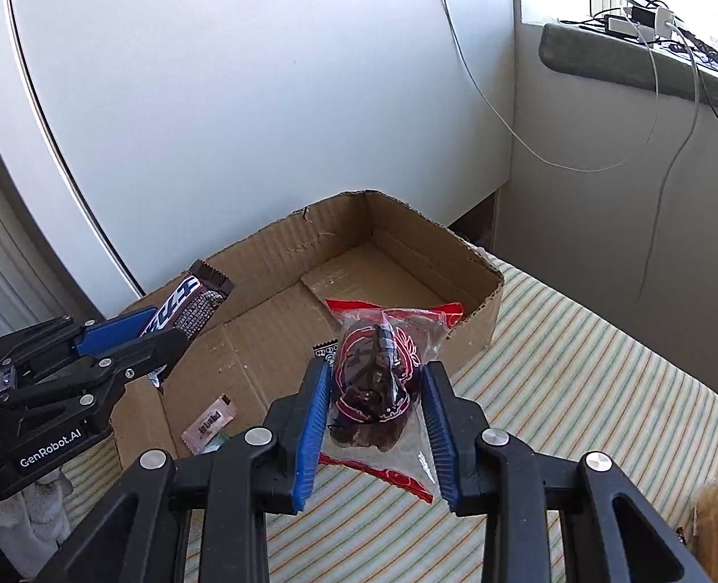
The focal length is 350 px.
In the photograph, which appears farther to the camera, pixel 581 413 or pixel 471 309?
pixel 471 309

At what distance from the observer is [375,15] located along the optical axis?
276 millimetres

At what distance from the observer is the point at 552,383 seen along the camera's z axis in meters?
0.213

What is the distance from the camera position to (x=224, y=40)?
21.1cm

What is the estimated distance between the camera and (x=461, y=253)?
235 mm

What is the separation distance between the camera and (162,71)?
7.63 inches

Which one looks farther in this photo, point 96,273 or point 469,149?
point 469,149

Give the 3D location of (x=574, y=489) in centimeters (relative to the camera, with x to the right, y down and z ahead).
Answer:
(4.9, 4.7, 6.1)

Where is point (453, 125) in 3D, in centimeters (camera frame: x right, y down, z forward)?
(13.0, -23.1, 44.1)

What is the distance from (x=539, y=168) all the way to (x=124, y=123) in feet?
2.027

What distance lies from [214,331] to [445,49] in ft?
1.362

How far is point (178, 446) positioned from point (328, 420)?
0.174 metres

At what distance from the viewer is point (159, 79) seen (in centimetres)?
19.6

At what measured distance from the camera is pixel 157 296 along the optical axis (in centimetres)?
25.1

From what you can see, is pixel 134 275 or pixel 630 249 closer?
pixel 134 275

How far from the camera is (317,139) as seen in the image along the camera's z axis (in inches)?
12.67

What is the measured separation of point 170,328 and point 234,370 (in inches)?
4.00
